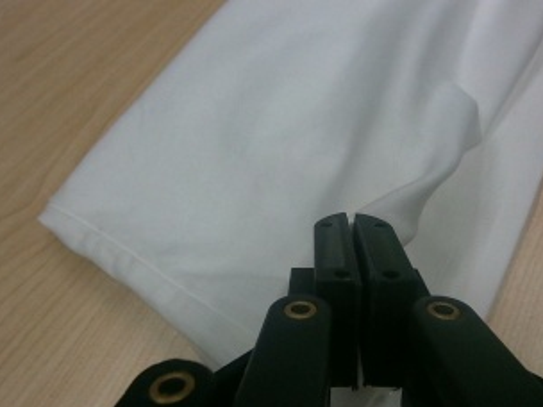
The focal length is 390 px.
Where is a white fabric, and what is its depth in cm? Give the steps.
Position in the image: (315, 113)
Endpoints: (66, 182), (538, 182)
Size in the image = 538 − 66 = 472 px
Actual size ≈ 20.2 cm
Depth = focal length × actual size ÷ size in the image = 390 × 20.2 ÷ 472 = 16.7 cm
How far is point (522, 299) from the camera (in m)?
0.132
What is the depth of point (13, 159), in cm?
20.4
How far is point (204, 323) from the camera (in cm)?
12.6
